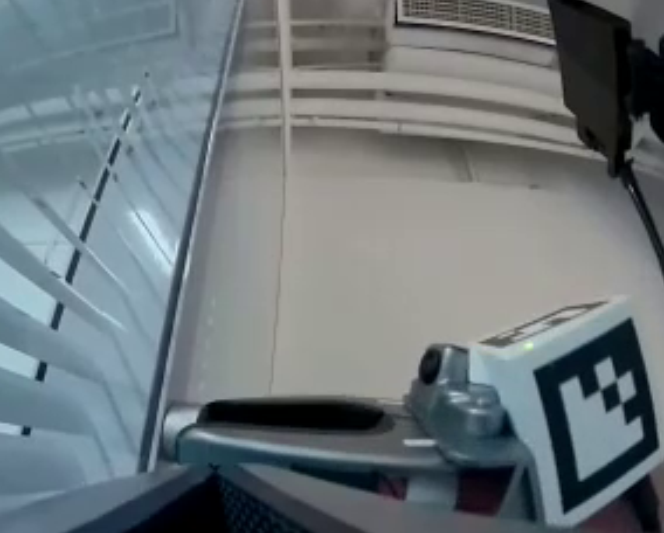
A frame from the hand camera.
Query: Which sits in front relative to the camera, pixel (433, 174) or pixel (475, 87)?
Result: pixel (475, 87)
Query: whats closer to the camera pixel (461, 251) or pixel (279, 309)
Result: pixel (279, 309)
Query: depth from camera for pixel (365, 139)
(in metres) Roughly is fine.
Result: 2.2 m
Query: Estimate the distance between the camera and pixel (372, 195). (in metres) Roughly is fine.
Result: 2.0 m
Query: Quick check: how far is pixel (529, 234) from pixel (433, 174), in metres? Roughly is fine.
Result: 0.7 m
